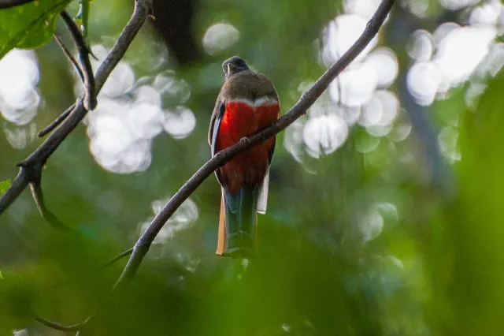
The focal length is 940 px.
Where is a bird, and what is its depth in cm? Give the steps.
Location: (249, 165)
Edges: (239, 256), (244, 61)
Apparent size = √((244 − 239)² + (256 − 61)²) = 195 px
True size ≈ 24.5 cm
Distance = focal length × true size / apparent size = 940 × 24.5 / 195 = 118.1 cm
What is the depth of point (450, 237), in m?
0.518
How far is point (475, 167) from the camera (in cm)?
51.2
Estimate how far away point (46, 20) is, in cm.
73.6
